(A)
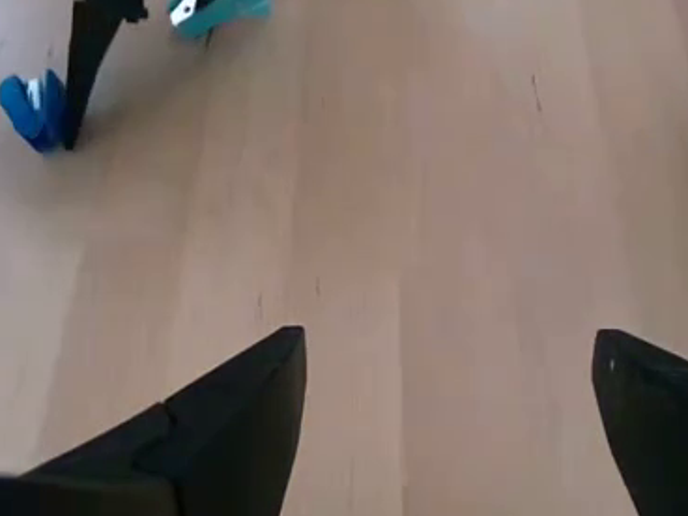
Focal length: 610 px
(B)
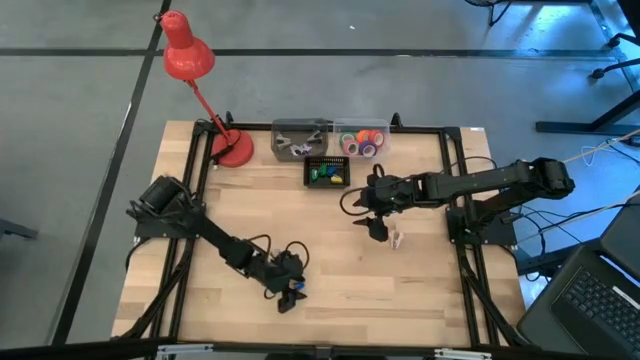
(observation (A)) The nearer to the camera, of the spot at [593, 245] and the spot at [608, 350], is the spot at [608, 350].
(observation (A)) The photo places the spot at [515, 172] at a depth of 26.5 cm.
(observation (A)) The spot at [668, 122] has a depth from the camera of 26.3 cm.
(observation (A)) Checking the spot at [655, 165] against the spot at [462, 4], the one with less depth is the spot at [655, 165].
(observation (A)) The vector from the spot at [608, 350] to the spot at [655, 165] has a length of 19.2 cm.
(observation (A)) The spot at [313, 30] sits 31.9 cm from the camera.
